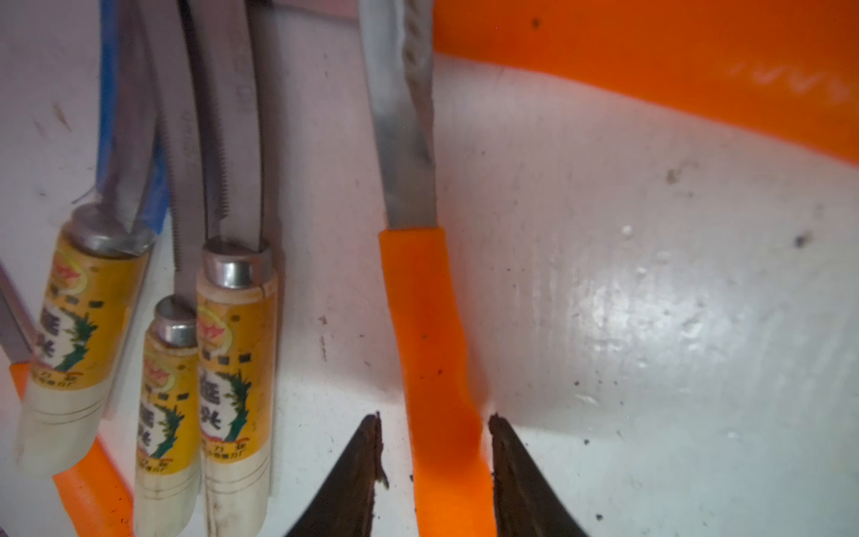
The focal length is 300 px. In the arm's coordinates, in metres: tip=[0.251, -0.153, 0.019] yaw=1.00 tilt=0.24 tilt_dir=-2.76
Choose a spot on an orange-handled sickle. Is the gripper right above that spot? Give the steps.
Orange-handled sickle: at (445, 426)
Spot straight below the gripper: (429, 434)
Gap right in the picture ≈ 0.005 m
Gap up in the picture ≈ 0.008 m
Picture right, in the arm's axes = (cos(yaw), sin(yaw)) = (cos(1.00), sin(1.00)) = (0.540, 0.841)
Picture up, in the arm's axes = (-sin(yaw), cos(yaw)) = (-0.841, 0.540)
Move = gap right × picture right + gap up × picture up = 0.005 × (0.540, 0.841) + 0.008 × (-0.841, 0.540) = (-0.004, 0.009) m
Target = tip + move = (0.251, -0.153) + (-0.004, 0.009) = (0.247, -0.144) m
Distance to move = √((-0.004)² + 0.009²) = 0.010 m
Lined up (within 0.02 m)? 0.010 < 0.02, so yes
